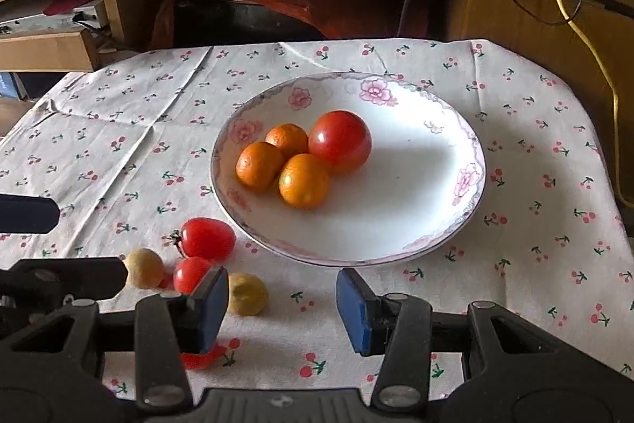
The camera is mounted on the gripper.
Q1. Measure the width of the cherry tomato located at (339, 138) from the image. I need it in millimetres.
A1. 41mm

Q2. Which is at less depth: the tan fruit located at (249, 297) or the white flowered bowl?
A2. The tan fruit

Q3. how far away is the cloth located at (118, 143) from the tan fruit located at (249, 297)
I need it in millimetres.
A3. 199mm

